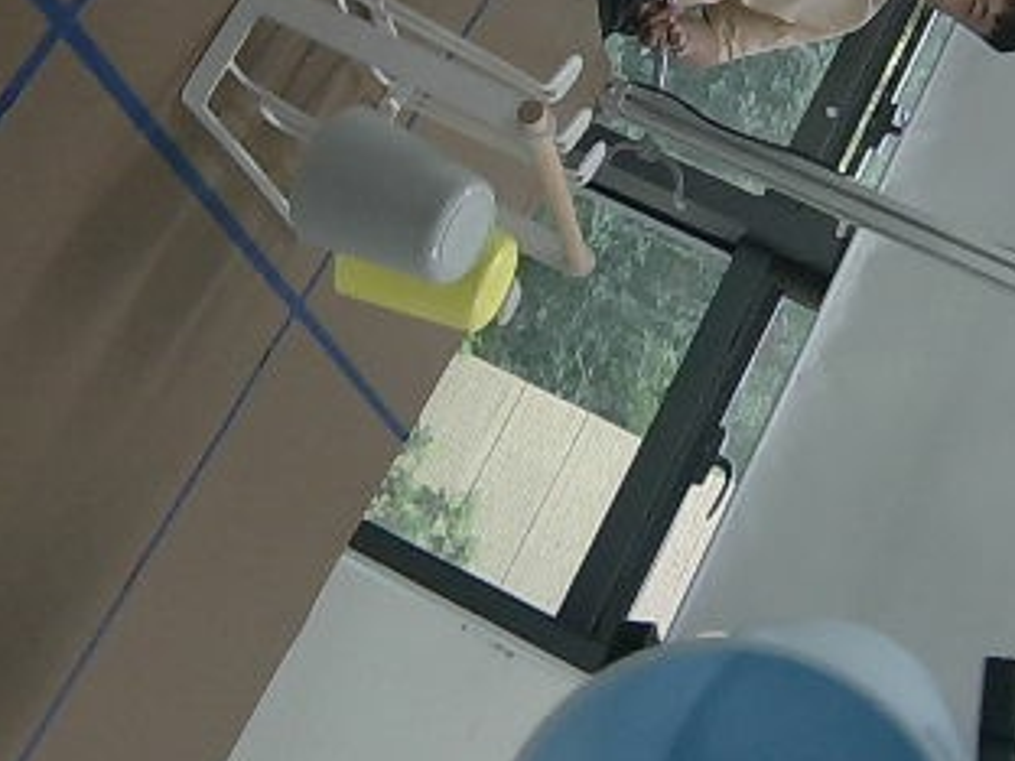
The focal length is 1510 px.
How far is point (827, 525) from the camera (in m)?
2.666
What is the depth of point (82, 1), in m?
0.650
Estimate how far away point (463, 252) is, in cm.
75.6
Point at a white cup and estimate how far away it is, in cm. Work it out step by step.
Location: (385, 200)
Opposite edges: (302, 166), (492, 222)
Apparent size = √((492 - 302)² + (222 - 166)²) = 198 px
Physical size ≈ 9.8 cm
Distance = focal length · physical size / apparent size = 1510 · 9.8 / 198 = 74.7 cm
